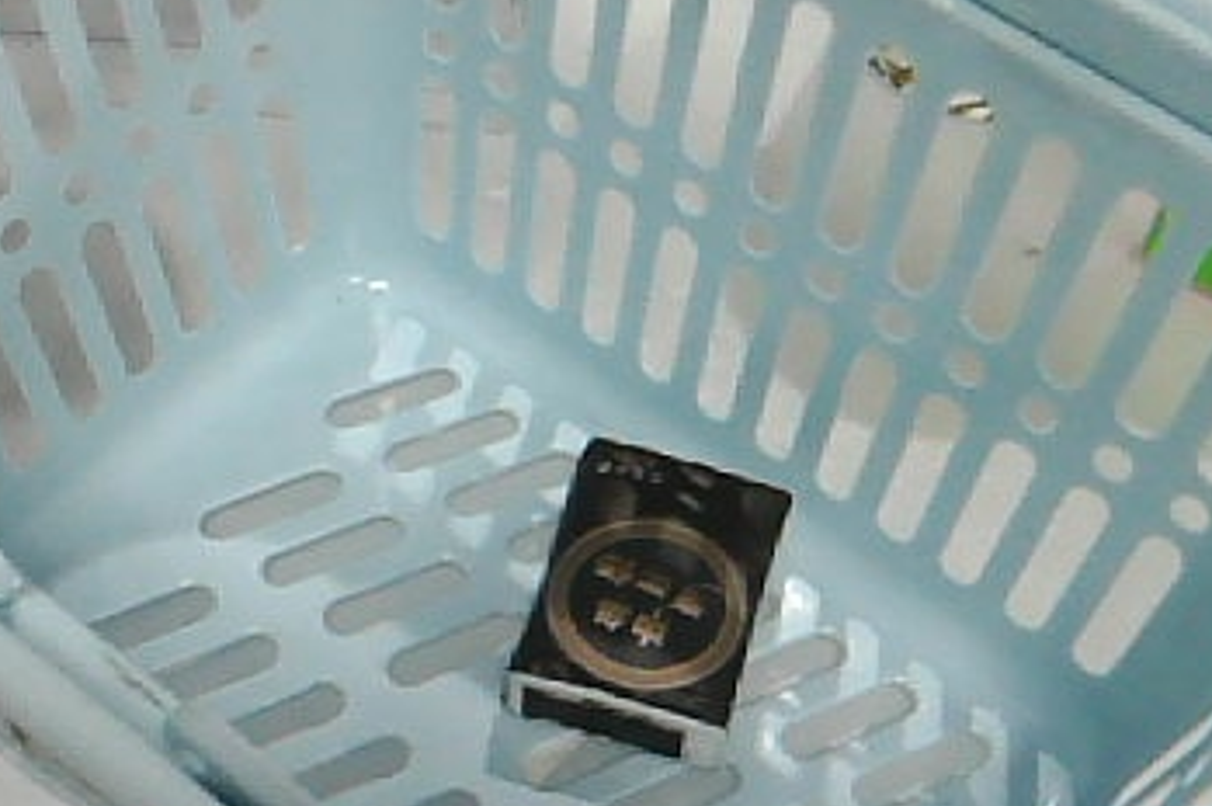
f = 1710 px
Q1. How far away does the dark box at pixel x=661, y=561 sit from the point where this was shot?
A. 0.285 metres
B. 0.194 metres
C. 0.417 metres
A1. C

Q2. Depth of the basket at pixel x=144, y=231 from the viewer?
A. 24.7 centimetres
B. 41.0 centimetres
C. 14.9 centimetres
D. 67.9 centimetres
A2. B

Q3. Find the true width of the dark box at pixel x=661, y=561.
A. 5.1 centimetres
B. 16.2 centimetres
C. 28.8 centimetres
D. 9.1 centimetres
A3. A

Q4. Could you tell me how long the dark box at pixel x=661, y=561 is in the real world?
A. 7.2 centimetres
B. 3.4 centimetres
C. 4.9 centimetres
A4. A

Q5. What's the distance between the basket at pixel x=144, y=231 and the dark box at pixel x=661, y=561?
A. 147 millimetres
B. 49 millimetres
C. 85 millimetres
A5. A

